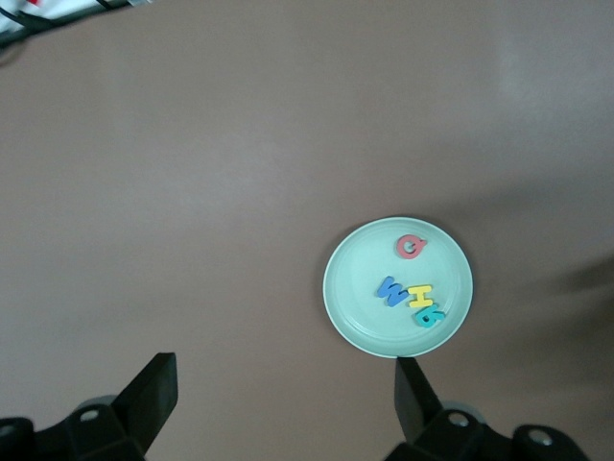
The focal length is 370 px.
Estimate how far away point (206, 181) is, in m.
0.527
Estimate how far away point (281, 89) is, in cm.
49.4
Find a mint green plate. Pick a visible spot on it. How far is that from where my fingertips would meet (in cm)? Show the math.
Where the fingertips would meet: pixel (286, 375), depth ≈ 16.4 cm
Mint green plate: pixel (399, 330), depth ≈ 53.3 cm
Forward = object depth − fingertip depth = 53.3 − 16.4 = 36.9 cm
Right of the fingertips ≈ 13.9 cm
Down from the fingertips ≈ 7.6 cm
Straight-line distance = √(forward² + right² + down²) = √(36.9² + 13.9² + 7.6²) = 40.2 cm
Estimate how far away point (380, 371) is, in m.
0.556
